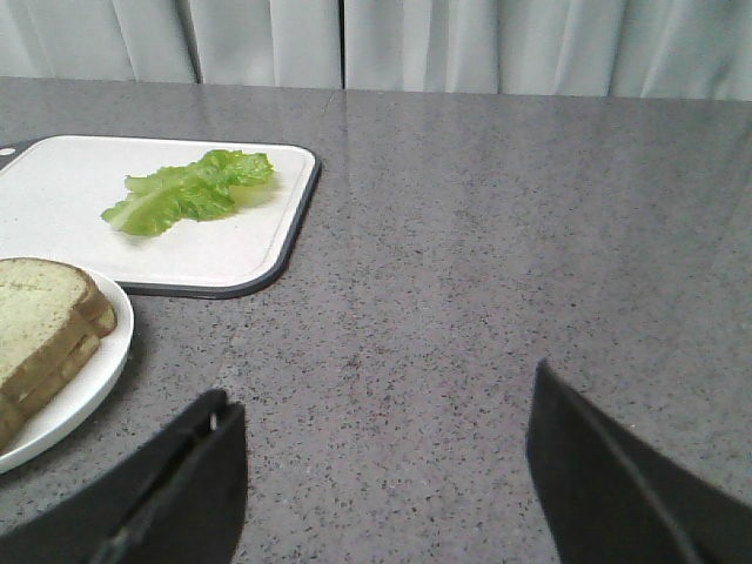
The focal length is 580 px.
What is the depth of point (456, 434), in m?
0.333
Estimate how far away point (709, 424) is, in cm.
33.9
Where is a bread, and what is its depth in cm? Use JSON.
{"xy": [55, 314], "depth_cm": 35.6}
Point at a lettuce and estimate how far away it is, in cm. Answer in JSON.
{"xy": [194, 190], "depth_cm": 51.2}
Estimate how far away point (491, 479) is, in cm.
31.1
